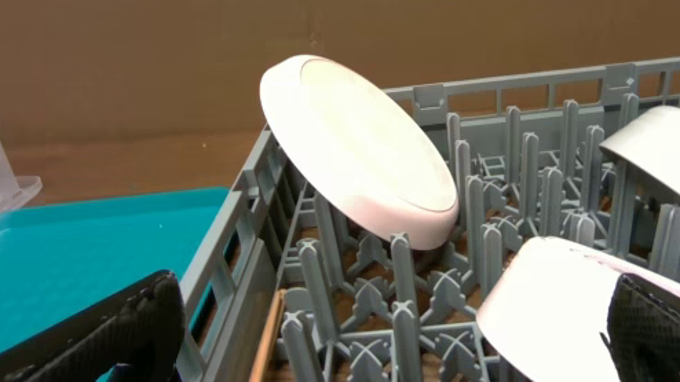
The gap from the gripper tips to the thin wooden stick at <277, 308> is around 10 inches.
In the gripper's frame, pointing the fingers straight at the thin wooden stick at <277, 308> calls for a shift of 3 inches to the left and 7 inches down.
